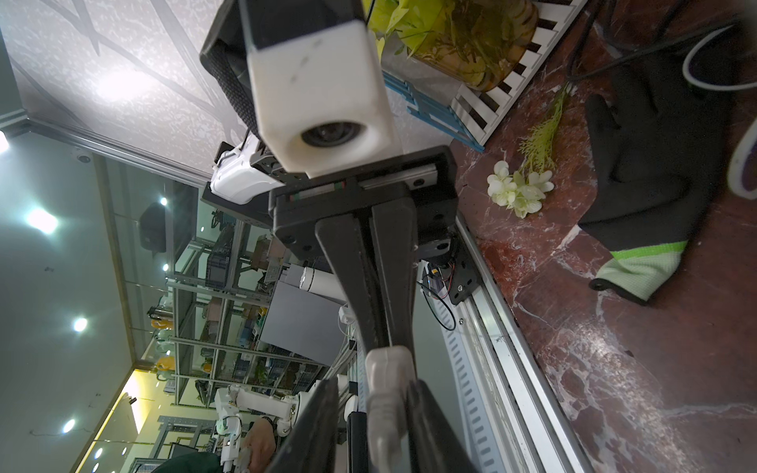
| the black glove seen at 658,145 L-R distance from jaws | 27 cm to the right |
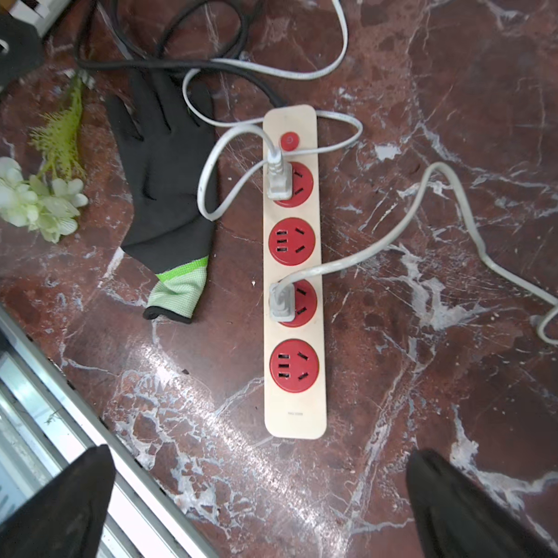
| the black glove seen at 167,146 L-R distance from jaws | 9 cm to the left |
